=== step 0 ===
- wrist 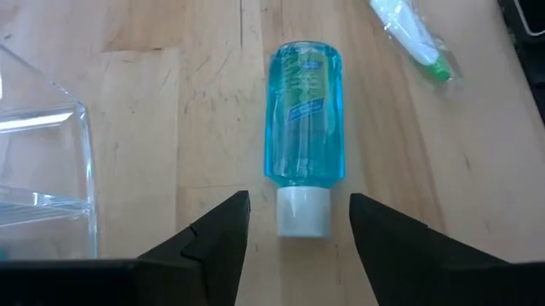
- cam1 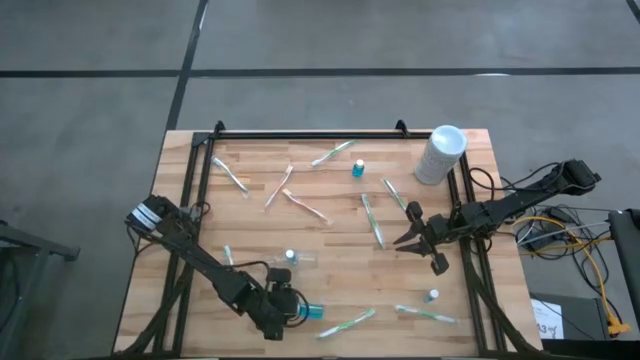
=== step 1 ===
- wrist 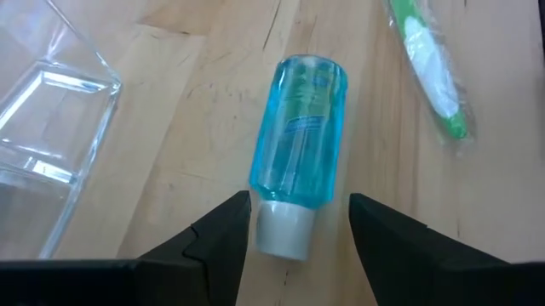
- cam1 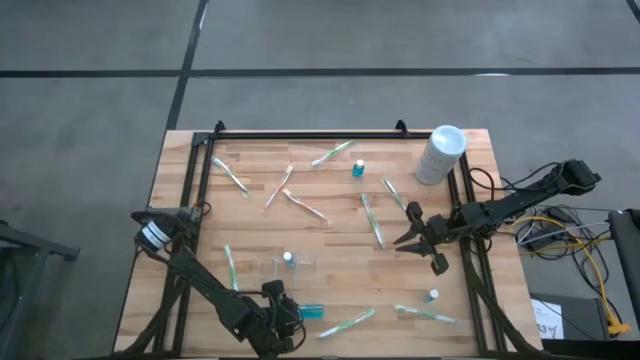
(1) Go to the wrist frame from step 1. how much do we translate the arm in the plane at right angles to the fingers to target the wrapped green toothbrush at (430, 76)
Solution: Right by 67 mm, up by 46 mm.
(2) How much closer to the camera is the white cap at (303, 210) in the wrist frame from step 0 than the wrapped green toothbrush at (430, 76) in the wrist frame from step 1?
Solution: 21 mm.
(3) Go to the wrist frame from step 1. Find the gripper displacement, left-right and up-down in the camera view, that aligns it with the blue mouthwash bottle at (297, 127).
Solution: Left by 1 mm, up by 27 mm.
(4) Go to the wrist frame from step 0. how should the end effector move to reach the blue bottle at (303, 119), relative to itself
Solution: Right by 2 mm, up by 29 mm, forward by 21 mm.
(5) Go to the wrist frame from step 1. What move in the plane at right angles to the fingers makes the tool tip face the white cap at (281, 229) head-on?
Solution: Left by 8 mm, down by 8 mm.
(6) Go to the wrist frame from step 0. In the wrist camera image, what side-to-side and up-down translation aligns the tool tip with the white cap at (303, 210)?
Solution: Right by 2 mm, down by 5 mm.
